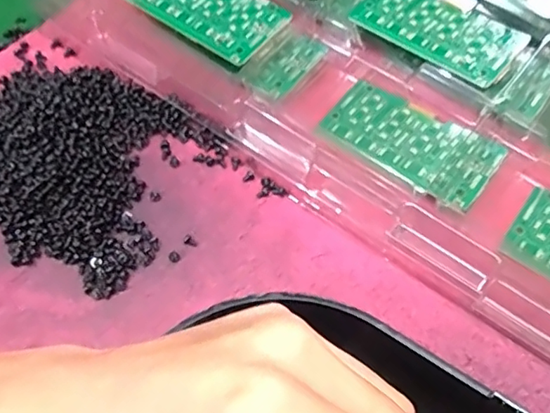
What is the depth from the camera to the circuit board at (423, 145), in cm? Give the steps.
Opposite edges: (337, 103), (488, 182)
Real size across the line of sight ≈ 9.2 cm
Size in pixels = √((488 - 337)² + (182 - 103)²) = 170 px
Focal length ≈ 570 px
Depth = focal length · real size / size in pixels = 570 · 9.2 / 170 = 30.8 cm
